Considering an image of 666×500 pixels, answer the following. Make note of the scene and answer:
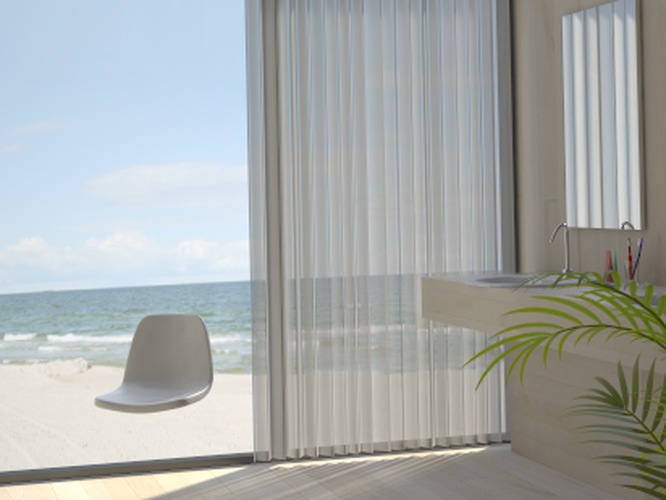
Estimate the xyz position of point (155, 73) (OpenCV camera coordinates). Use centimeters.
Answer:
(-199, -199, 1610)

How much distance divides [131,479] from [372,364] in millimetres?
1118

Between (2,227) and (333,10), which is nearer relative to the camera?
(333,10)

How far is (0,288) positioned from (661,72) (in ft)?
38.9

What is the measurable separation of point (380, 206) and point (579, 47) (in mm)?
1093

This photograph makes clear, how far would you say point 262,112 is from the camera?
597 centimetres

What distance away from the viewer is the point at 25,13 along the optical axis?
15.8 meters

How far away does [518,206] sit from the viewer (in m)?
6.42

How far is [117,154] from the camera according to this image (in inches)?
633

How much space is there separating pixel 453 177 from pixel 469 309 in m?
0.84

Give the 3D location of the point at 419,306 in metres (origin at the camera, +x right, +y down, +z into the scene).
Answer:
(0.38, 0.24, 6.23)

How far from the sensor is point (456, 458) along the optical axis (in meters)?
6.13

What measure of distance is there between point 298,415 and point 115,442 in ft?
34.4

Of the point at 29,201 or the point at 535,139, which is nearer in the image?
the point at 535,139

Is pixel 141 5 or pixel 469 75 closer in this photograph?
pixel 469 75

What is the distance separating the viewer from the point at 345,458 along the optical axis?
20.3ft

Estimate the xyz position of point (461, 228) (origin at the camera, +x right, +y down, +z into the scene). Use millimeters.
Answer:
(566, -93, 6275)

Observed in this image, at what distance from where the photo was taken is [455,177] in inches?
244

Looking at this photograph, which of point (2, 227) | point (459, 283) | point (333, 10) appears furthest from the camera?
point (2, 227)

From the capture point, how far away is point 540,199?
618 cm

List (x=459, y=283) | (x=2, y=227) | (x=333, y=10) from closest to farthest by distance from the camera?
(x=459, y=283), (x=333, y=10), (x=2, y=227)

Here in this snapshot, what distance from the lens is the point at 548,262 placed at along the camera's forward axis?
6.12 m

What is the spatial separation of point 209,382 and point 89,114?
10.8 meters
